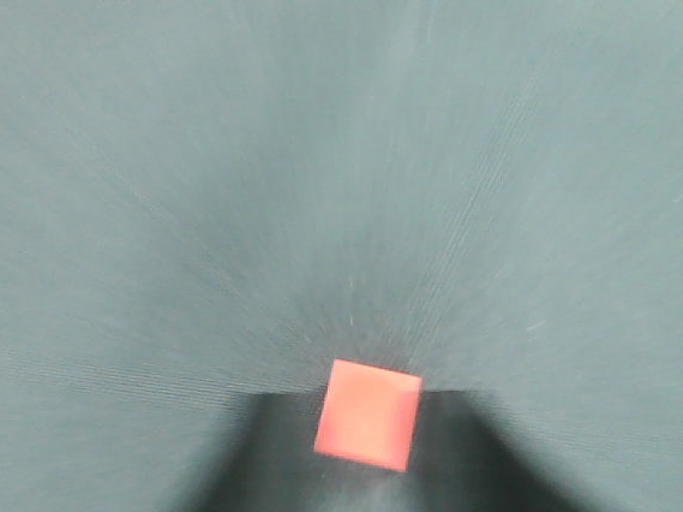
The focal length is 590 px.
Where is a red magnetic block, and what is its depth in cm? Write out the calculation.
Location: (371, 403)
Edges: (359, 460), (379, 369)
Size in the image = √((379 − 359)² + (460 − 369)²) = 93 px
Physical size ≈ 3.7 cm
Distance from the camera = focal length × physical size ÷ size in the image = 590 × 3.7 ÷ 93 = 23.5 cm
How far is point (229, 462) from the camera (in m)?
0.094
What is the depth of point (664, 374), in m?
0.283
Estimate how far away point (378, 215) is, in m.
0.311
